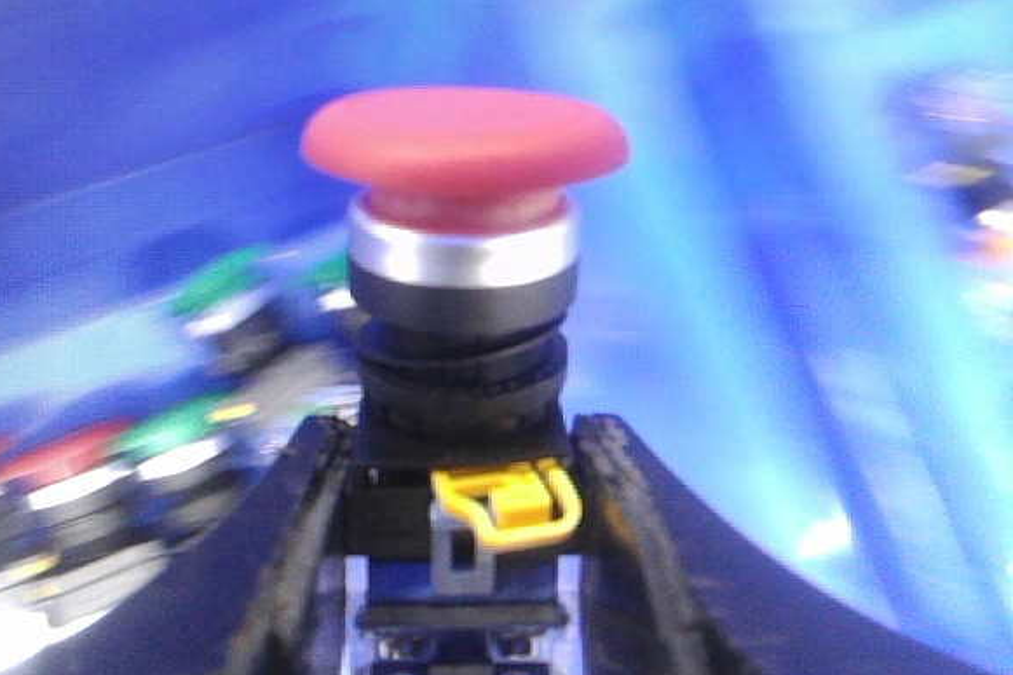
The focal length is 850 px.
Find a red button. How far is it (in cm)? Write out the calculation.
Position in the image: (448, 159)
Endpoints: (305, 158), (626, 158)
Size in pixels = 626 − 305 = 321 px
Physical size ≈ 3.8 cm
Distance = focal length × physical size ÷ size in pixels = 850 × 3.8 ÷ 321 = 10.1 cm
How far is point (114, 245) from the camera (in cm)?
30.5
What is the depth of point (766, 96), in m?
0.204
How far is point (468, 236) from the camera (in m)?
0.098
